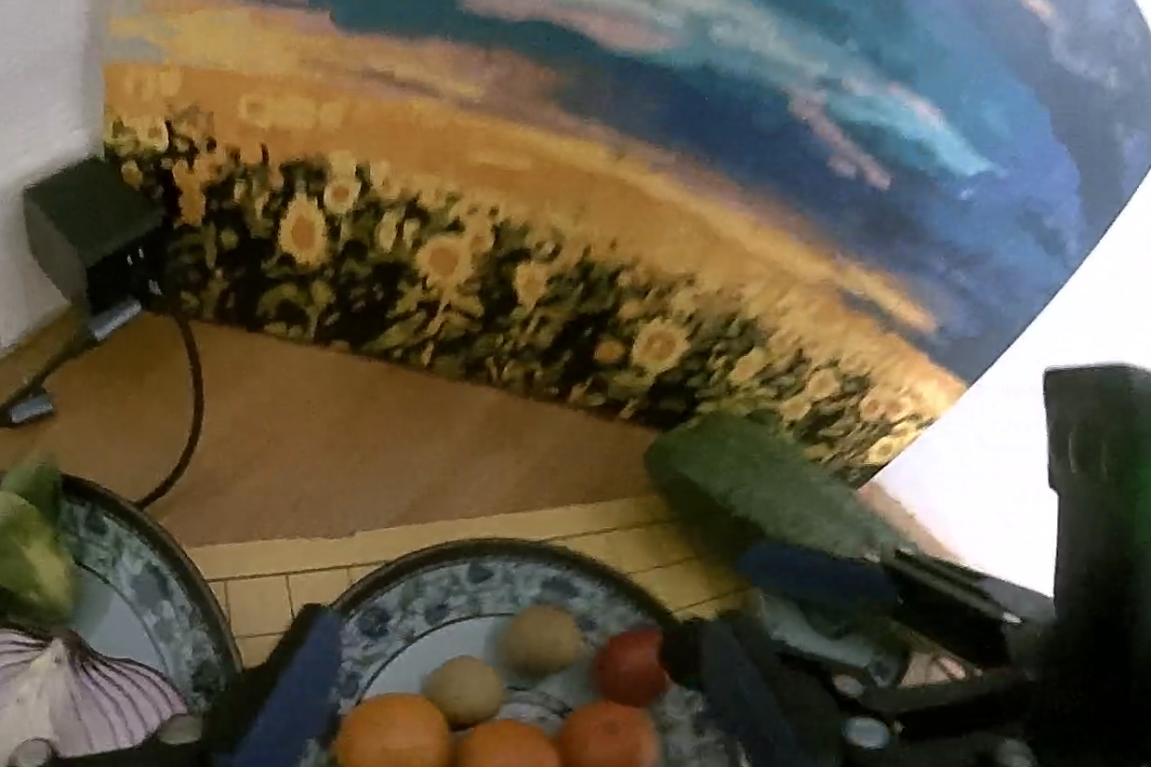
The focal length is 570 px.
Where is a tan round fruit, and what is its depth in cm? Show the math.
Position in the image: (541, 640)
Edges: (504, 660), (575, 623)
Size in pixels = sqrt((575 - 504)^2 + (660 - 623)^2) = 80 px
Real size: about 2.9 cm
Distance from the camera = focal length * real size / size in pixels = 570 * 2.9 / 80 = 20.7 cm
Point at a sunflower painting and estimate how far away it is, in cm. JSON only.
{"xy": [660, 127], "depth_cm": 18.0}
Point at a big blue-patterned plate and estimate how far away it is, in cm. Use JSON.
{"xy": [432, 606], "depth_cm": 19.8}
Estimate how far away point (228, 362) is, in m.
0.24
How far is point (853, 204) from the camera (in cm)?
19.8
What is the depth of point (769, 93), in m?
0.17
